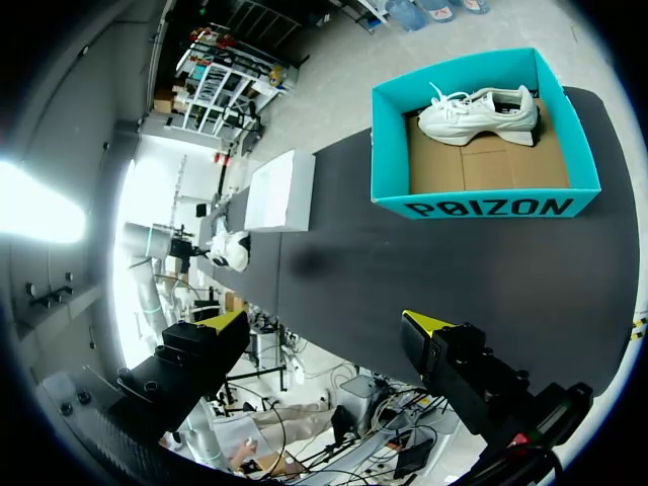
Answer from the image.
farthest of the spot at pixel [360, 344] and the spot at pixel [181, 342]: The spot at pixel [360, 344]
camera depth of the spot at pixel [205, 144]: 414 centimeters
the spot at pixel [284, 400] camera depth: 208 centimeters
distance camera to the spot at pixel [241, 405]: 304 centimeters
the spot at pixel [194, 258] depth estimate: 375 centimeters
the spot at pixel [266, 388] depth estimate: 239 centimeters
